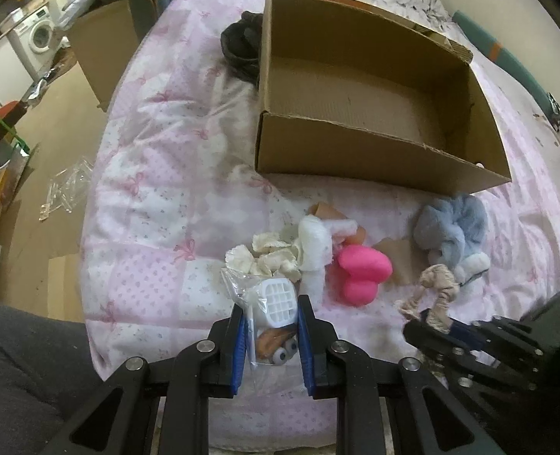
Between the spot at (359, 65) and the spot at (442, 352), what's closest to the camera?
A) the spot at (442, 352)
B) the spot at (359, 65)
Answer: A
Between the spot at (177, 312) and the spot at (307, 322), what's closest to the camera?
A) the spot at (177, 312)
B) the spot at (307, 322)
Answer: B
Between the spot at (78, 229) and the spot at (396, 117), what's closest to the camera?
A) the spot at (396, 117)
B) the spot at (78, 229)
Answer: A
Estimate how far from the lens the spot at (232, 116) is.
A) 24.3 centimetres
B) 43.9 centimetres
Answer: A
What is the direct line distance between the spot at (78, 229) and the spot at (359, 65)?
A) 96.3 centimetres
B) 60.3 centimetres
Answer: A
I need the actual distance from the spot at (442, 352) to the spot at (177, 312), not the on-screen one.
A) 39.3 centimetres
B) 18.3 centimetres
Answer: B
